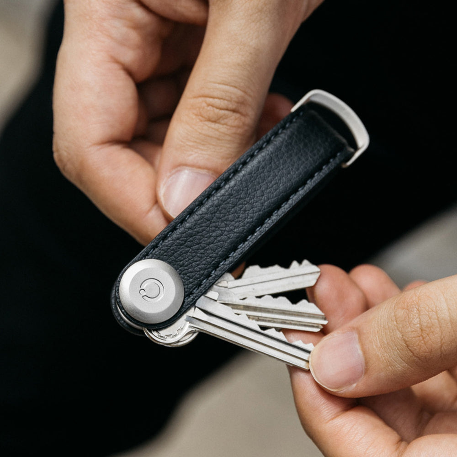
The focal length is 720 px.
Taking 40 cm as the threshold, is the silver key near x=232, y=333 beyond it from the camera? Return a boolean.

false

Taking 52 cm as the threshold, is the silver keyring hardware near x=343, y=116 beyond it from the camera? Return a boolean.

false

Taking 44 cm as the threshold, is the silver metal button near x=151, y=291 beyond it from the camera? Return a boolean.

false

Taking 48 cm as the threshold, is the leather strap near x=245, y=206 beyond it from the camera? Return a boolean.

false

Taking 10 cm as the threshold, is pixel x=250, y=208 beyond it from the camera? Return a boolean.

true

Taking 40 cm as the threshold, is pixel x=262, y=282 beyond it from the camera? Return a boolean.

false

